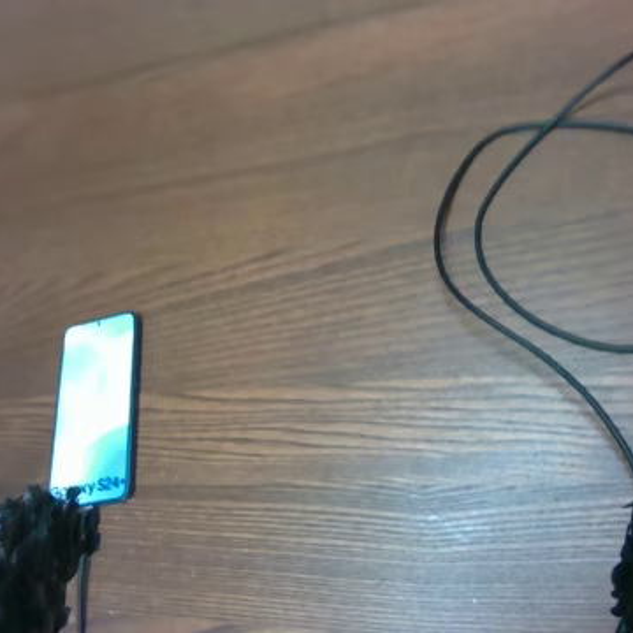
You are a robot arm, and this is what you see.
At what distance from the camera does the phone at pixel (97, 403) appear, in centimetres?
46.8 cm
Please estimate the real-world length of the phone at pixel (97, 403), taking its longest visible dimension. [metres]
0.155 m
